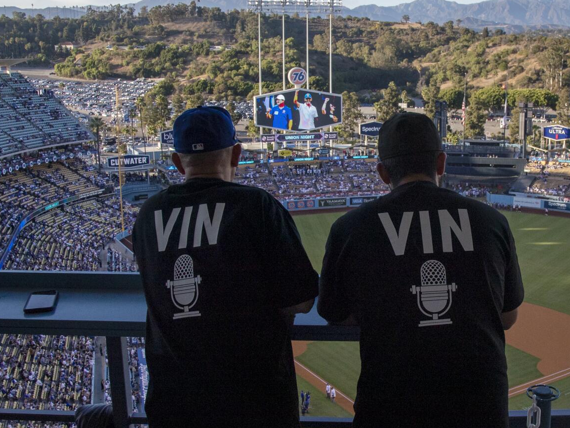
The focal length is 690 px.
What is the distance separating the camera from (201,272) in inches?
86.5

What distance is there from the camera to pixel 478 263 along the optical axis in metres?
2.04

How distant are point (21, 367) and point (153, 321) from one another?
14.0 m

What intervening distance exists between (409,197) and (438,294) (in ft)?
1.04

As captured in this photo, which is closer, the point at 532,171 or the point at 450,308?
the point at 450,308

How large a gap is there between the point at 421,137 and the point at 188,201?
779mm

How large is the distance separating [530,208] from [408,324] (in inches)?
1580

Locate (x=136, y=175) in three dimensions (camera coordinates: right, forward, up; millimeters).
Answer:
(-8999, 43950, 2318)

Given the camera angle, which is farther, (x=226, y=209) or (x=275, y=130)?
(x=275, y=130)

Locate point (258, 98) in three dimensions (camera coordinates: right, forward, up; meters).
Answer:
(-1.73, 47.56, 7.73)

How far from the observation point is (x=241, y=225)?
2.20 meters

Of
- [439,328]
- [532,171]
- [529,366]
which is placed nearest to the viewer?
[439,328]

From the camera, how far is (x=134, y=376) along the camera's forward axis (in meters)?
14.9

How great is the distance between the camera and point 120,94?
77671 millimetres

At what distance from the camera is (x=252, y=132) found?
56350mm

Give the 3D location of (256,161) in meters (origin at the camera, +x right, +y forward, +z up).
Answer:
(-1.92, 49.56, 3.69)

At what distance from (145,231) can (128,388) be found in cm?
86

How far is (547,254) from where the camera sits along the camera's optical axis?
100 ft

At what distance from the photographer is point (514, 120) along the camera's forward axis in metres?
58.3

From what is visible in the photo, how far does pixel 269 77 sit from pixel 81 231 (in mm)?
51801

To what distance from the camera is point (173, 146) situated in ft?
8.19

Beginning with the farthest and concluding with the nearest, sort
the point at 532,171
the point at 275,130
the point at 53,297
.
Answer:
the point at 275,130, the point at 532,171, the point at 53,297

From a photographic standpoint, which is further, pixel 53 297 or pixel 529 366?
pixel 529 366
